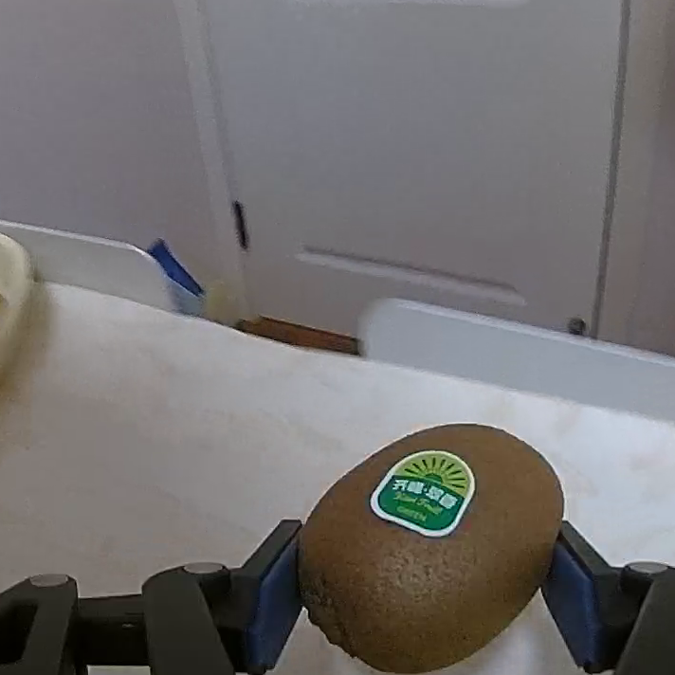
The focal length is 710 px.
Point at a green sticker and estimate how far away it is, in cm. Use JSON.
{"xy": [428, 488], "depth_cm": 12.4}
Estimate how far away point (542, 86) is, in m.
1.045
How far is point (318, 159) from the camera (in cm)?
130.0
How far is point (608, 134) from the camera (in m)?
1.050
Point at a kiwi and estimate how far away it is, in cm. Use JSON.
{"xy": [428, 544], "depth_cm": 11.6}
